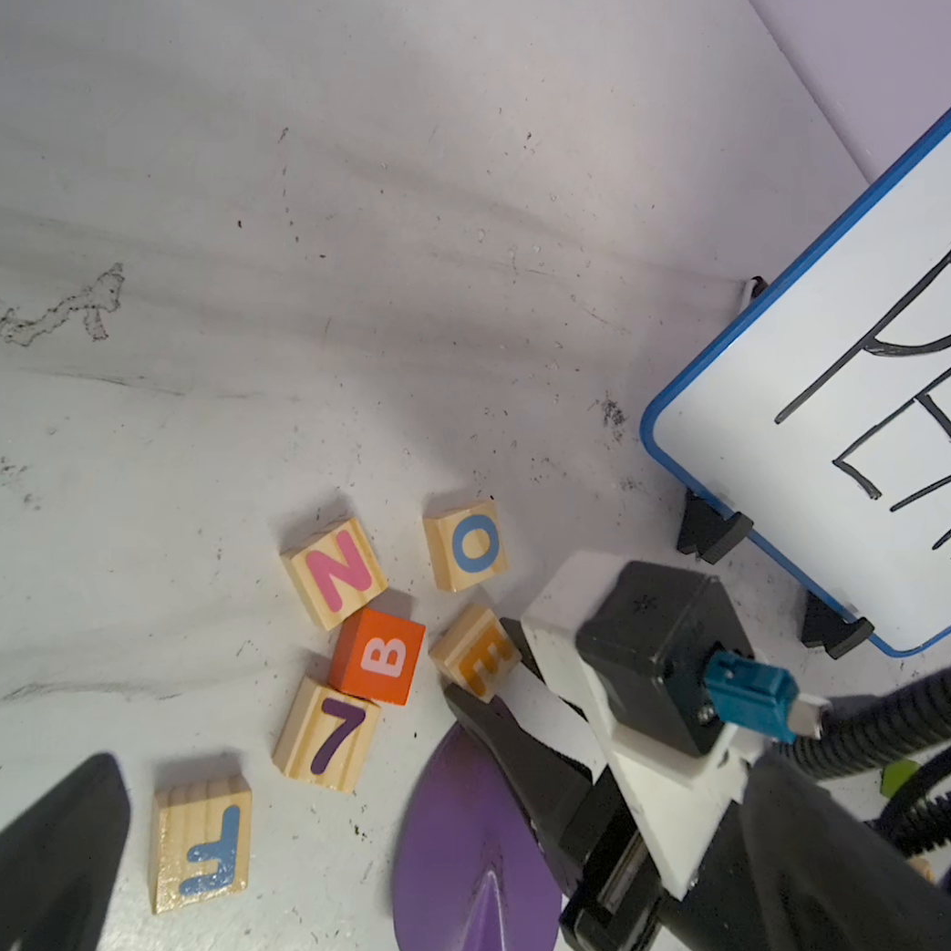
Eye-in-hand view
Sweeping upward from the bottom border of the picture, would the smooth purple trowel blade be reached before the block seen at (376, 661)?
Yes
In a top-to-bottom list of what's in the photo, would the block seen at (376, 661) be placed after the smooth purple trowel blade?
No
